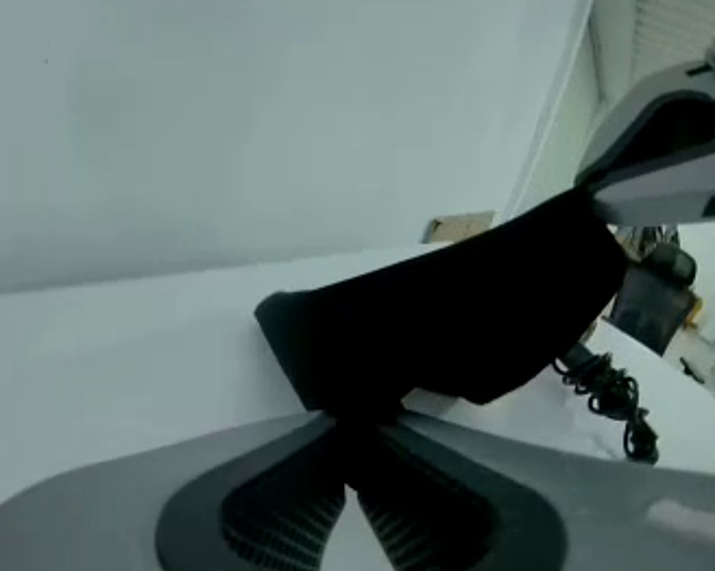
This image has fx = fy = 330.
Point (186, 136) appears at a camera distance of 0.336 m.
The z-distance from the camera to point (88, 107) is 0.245 m.
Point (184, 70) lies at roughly 0.291 m from the camera.
